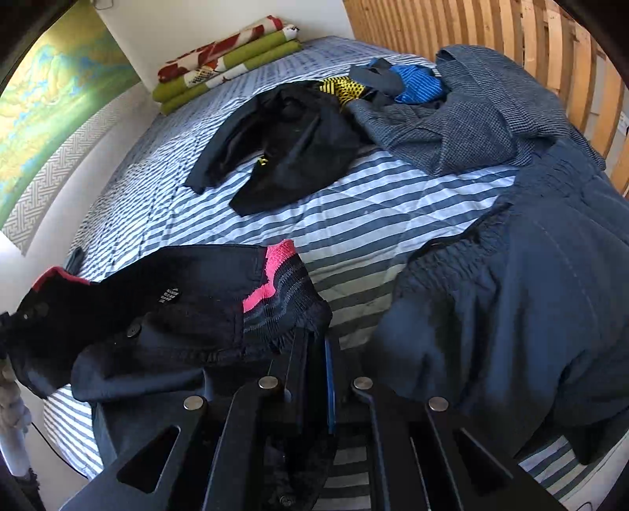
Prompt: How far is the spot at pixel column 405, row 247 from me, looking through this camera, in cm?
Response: The depth at the spot at pixel column 405, row 247 is 19.1 cm.

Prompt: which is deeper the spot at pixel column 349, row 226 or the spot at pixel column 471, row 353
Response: Comparing the spot at pixel column 471, row 353 and the spot at pixel column 349, row 226, the more distant object is the spot at pixel column 349, row 226.

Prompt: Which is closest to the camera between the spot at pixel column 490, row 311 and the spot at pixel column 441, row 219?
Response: Between the spot at pixel column 490, row 311 and the spot at pixel column 441, row 219, the one that comes first in depth is the spot at pixel column 490, row 311.

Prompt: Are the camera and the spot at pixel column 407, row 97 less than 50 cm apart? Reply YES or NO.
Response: YES

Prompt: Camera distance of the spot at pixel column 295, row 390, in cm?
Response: The z-distance from the camera to the spot at pixel column 295, row 390 is 7.4 cm.

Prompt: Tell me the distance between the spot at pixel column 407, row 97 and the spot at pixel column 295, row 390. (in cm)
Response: The real-world distance between the spot at pixel column 407, row 97 and the spot at pixel column 295, row 390 is approximately 34.2 cm.

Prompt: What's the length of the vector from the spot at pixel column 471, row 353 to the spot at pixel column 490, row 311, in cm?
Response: Between the spot at pixel column 471, row 353 and the spot at pixel column 490, row 311, the distance is 2.2 cm.

